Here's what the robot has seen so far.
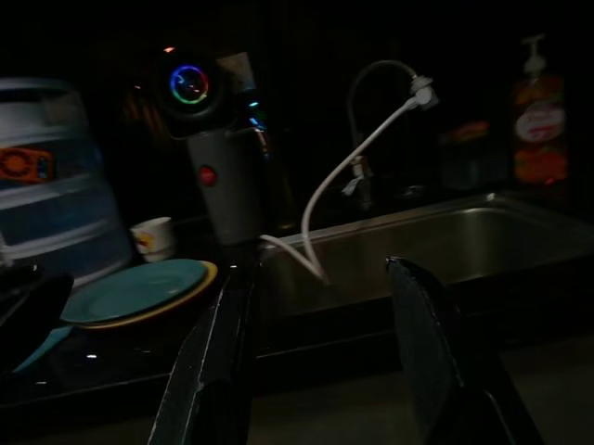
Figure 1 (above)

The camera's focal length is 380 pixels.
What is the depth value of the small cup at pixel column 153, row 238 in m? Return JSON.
{"value_m": 0.80}
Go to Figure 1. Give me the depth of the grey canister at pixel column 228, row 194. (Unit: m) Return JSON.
{"value_m": 0.78}
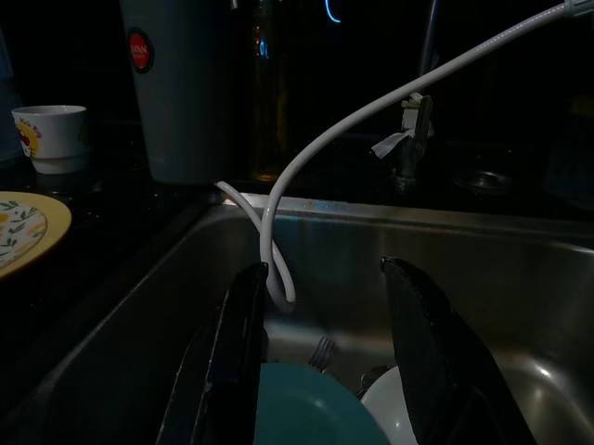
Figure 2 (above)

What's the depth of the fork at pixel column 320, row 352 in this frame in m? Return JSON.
{"value_m": 0.51}
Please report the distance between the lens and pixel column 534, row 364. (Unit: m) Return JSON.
{"value_m": 0.46}
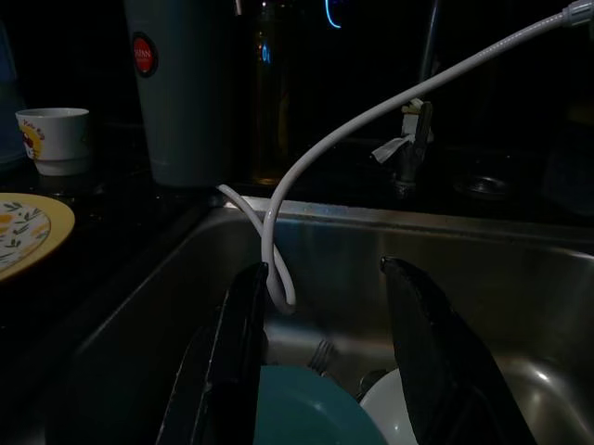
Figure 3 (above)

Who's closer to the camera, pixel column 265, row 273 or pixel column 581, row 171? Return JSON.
{"value": "pixel column 265, row 273"}
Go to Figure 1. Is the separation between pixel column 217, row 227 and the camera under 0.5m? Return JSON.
{"value": false}
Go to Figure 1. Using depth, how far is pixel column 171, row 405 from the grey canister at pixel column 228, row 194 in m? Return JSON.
{"value_m": 0.73}
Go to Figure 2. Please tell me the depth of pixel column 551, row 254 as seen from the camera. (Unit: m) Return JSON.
{"value_m": 0.43}
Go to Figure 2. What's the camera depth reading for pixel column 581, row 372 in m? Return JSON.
{"value_m": 0.41}
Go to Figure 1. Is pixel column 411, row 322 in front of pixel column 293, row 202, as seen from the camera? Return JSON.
{"value": true}
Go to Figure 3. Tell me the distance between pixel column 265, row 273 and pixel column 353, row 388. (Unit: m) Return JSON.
{"value_m": 0.44}
